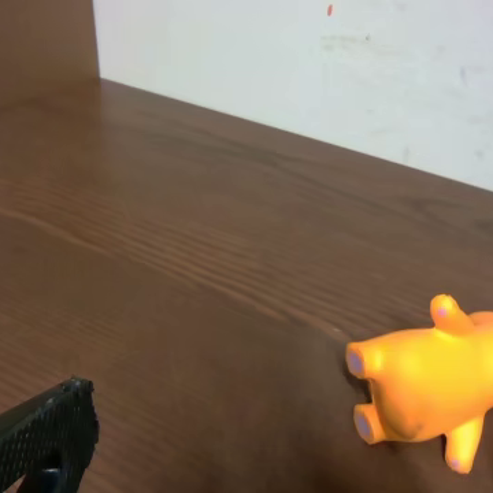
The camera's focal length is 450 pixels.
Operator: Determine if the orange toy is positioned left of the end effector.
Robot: no
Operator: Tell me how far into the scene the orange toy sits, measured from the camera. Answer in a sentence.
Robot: Its depth is about 245 millimetres.
